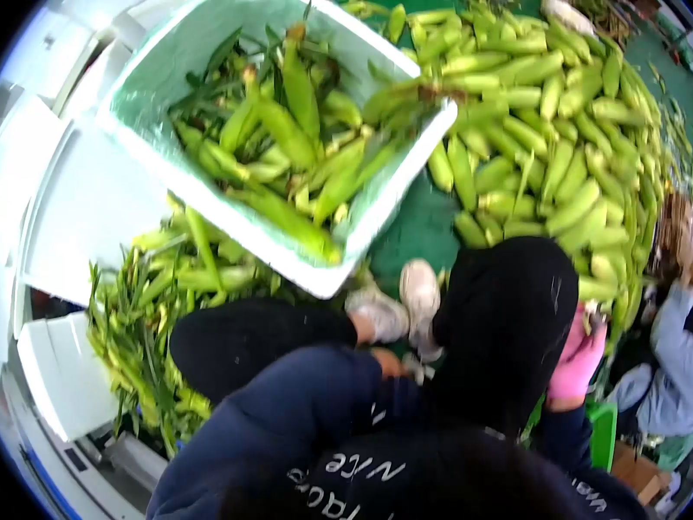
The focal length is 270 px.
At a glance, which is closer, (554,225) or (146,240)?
(554,225)

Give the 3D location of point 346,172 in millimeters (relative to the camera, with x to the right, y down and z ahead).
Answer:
(-1, -187, 549)

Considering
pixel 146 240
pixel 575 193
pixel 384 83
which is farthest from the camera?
pixel 146 240

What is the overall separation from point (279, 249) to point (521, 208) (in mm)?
587

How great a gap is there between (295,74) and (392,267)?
0.534 m

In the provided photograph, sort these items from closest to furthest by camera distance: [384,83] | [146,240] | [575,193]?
[384,83] < [575,193] < [146,240]

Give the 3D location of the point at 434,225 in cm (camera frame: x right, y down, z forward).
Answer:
(23.9, -9.5, 69.5)

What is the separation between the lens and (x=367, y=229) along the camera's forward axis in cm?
43.1

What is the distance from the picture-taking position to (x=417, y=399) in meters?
0.355

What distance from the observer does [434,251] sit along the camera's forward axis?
702 millimetres

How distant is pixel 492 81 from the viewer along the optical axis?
0.526 m

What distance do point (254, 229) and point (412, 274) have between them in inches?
15.55

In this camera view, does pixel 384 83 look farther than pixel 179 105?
No

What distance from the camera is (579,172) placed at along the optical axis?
17.36 inches

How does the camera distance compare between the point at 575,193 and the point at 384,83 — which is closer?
the point at 384,83

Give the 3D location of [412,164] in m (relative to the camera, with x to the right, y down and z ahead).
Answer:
(0.113, -0.166, 0.430)

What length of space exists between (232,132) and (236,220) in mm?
236

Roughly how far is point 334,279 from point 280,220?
14.5cm

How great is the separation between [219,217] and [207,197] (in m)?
0.037

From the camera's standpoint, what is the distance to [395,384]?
394 millimetres

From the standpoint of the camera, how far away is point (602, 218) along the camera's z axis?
413 mm

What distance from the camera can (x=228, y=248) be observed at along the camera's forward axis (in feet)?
2.033

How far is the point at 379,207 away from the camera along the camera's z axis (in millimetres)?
434
